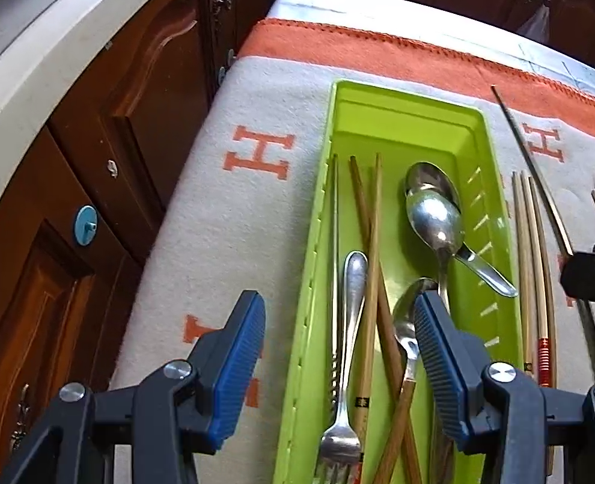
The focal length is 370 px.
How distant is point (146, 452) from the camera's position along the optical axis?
0.056m

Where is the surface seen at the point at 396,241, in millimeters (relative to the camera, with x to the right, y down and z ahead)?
(64, 0, 234)

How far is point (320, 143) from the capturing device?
0.271 meters

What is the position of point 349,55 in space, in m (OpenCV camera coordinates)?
(0.049, -0.184, 0.330)

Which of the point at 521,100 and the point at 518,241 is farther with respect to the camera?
the point at 521,100

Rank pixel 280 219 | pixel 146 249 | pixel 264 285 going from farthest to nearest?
pixel 146 249
pixel 280 219
pixel 264 285

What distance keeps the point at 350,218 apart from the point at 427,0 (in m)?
0.856

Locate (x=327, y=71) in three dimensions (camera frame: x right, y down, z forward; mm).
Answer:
(25, -156, 314)

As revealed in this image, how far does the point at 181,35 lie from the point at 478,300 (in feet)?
1.493

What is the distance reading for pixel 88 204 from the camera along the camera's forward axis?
300mm

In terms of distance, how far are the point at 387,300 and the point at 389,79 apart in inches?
8.53

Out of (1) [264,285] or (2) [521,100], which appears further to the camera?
(2) [521,100]

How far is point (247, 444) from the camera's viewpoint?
17.4cm

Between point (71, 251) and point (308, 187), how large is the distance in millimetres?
217

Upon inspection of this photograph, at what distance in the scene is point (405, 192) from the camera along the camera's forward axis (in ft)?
0.791

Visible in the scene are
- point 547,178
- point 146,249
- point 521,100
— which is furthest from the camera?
point 146,249

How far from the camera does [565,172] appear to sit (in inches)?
11.01

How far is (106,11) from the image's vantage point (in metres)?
0.215

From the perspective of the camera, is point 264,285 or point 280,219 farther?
point 280,219

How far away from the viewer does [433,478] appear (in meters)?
0.164

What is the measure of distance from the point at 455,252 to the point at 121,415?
20.0cm

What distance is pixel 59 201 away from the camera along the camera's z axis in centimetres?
25.5

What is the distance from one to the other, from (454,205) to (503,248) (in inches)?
2.12
